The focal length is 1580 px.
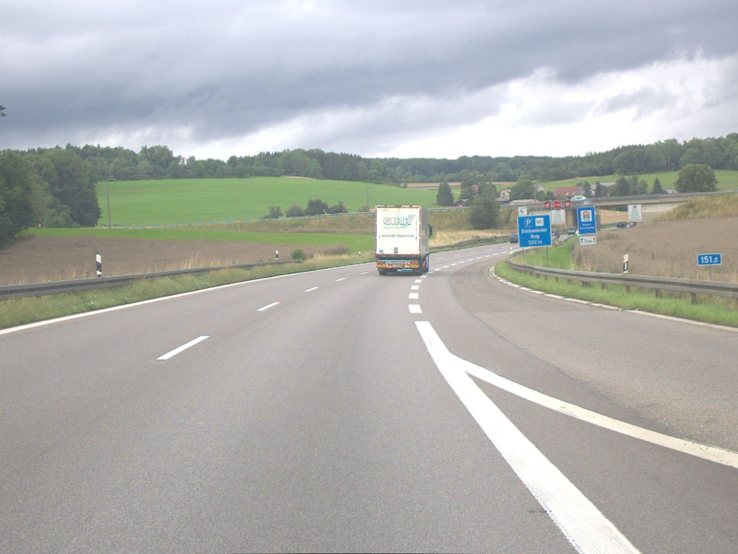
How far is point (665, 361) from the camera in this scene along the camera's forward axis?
2162cm

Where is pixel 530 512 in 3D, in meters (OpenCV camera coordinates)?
(0.94, 1.36, 9.24)

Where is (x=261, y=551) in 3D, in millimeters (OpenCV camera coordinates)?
(-547, 1382, 8016)

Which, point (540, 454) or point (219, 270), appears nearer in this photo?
point (540, 454)

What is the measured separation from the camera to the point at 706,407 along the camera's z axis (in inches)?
604

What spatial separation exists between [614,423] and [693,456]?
217cm

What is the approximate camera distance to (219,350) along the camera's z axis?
932 inches

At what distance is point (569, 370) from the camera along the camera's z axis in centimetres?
2009

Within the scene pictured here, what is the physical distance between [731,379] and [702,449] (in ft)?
21.7

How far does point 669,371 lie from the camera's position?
19818mm

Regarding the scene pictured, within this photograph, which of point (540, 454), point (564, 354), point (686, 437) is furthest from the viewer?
point (564, 354)

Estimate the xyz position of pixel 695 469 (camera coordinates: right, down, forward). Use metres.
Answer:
(2.29, 1.34, 11.13)

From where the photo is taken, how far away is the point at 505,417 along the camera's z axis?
14.6 meters

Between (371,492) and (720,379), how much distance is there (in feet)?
31.9

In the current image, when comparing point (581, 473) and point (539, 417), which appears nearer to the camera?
point (581, 473)

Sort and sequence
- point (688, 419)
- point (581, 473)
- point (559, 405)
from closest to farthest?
point (581, 473) → point (688, 419) → point (559, 405)

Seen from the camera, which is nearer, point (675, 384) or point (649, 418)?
point (649, 418)

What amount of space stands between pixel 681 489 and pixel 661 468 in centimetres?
106

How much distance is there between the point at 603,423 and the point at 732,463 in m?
2.61

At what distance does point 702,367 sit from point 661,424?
22.3 ft

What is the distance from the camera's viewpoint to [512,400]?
16371 mm

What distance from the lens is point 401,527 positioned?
8.82 meters

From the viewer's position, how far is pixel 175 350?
924 inches
